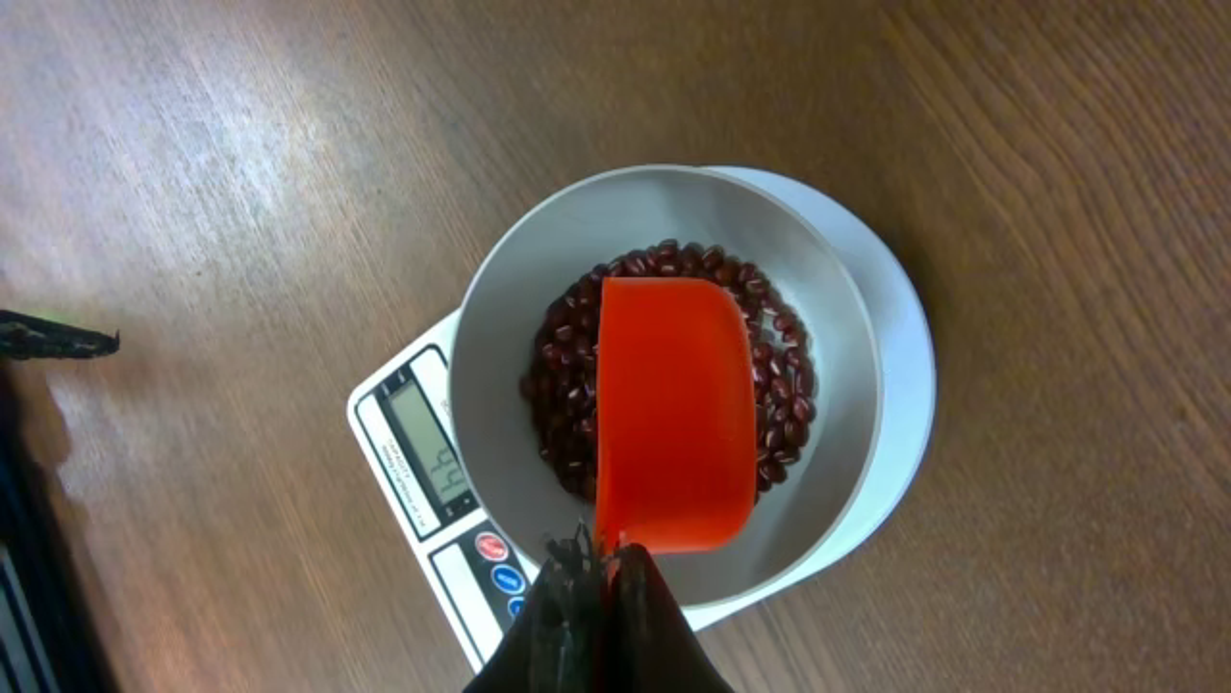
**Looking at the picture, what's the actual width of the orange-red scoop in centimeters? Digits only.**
2.8

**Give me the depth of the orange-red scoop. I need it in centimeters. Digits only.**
10.9

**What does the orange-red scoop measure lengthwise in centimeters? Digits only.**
5.1

